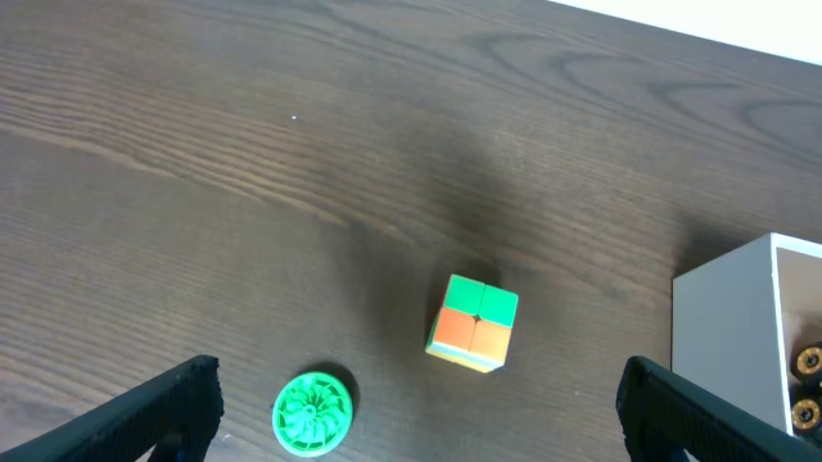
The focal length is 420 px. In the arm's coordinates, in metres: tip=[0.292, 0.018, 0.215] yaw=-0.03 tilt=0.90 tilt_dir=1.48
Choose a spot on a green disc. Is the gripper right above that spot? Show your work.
Green disc: at (312, 412)
Spot straight below the gripper: (386, 413)
Error right in the picture ≈ -0.049 m
Error up in the picture ≈ -0.001 m
Picture right, in the arm's axes = (cos(yaw), sin(yaw)) = (cos(-0.03), sin(-0.03)) = (1.000, -0.030)
Picture up, in the arm's axes = (-sin(yaw), cos(yaw)) = (0.030, 1.000)
Move = error right · picture right + error up · picture up = -0.049 · (1.000, -0.030) + (-0.001) · (0.030, 1.000) = (-0.049, 0.000) m
Goal = tip + move = (0.292, 0.018) + (-0.049, 0.000) = (0.243, 0.018) m
Length of the move = √((-0.049)² + 0.000²) = 0.049 m
Lined up (within 0.02 m)? 0.049 ≥ 0.02, so no
